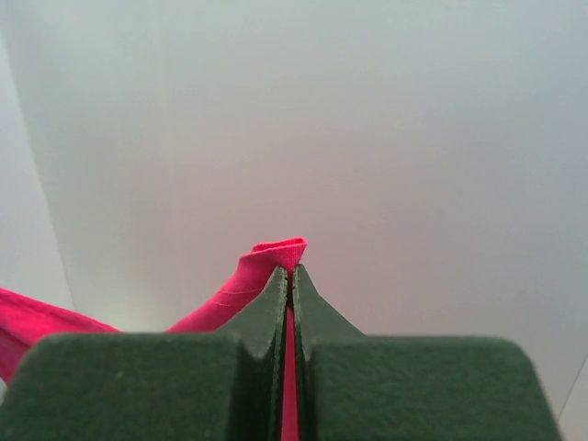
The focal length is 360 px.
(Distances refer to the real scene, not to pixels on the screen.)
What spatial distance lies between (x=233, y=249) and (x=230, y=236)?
30 mm

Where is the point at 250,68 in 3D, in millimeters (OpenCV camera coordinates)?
(-75, -266, 612)

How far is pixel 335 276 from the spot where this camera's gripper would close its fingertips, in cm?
58.1

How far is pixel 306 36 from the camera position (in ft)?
1.845

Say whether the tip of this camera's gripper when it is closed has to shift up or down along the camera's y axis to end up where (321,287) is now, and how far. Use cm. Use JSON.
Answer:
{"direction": "down", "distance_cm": 10.9}

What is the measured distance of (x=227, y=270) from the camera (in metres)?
0.802

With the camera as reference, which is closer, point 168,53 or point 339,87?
point 339,87

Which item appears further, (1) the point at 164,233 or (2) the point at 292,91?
(1) the point at 164,233

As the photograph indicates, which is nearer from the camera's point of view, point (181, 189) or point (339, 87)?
point (339, 87)

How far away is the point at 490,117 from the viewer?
20.54 inches

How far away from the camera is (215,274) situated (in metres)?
0.818

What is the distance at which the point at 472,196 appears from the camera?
574 mm

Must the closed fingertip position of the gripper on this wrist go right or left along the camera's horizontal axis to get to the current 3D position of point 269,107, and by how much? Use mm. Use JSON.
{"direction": "left", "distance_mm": 42}

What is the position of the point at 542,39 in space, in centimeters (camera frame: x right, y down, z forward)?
(32.4, -24.2, 46.6)

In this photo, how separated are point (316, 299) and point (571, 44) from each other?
0.557 metres

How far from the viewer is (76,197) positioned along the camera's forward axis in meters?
0.867

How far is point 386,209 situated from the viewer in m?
0.632

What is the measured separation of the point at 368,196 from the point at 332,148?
10.5 centimetres

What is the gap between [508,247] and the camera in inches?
23.06

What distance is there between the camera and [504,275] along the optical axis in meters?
0.607

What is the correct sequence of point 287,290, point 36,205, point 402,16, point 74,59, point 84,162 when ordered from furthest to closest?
point 36,205 → point 84,162 → point 74,59 → point 402,16 → point 287,290

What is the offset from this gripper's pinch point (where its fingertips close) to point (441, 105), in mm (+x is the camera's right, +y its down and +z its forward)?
(222, -198, 388)

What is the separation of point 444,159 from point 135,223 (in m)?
0.673

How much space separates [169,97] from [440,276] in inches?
23.73

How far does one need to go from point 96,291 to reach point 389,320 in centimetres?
77.6

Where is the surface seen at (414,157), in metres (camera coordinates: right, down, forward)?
(0.194, -0.108, 0.581)

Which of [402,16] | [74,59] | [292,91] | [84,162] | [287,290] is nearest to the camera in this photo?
[287,290]
